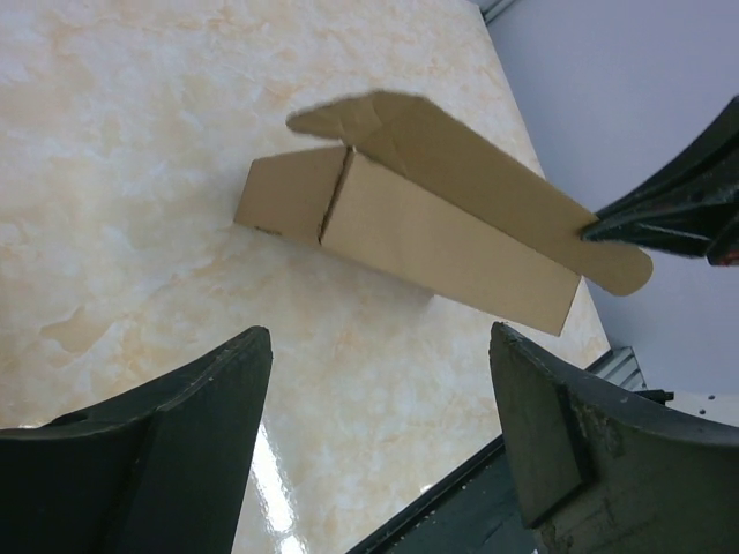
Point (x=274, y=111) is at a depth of 18.9 in.
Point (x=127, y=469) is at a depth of 2.6 in.
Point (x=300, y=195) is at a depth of 11.9 in.
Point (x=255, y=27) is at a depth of 19.6 in.
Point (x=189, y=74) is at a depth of 16.9 in.
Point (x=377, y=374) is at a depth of 18.4 in.
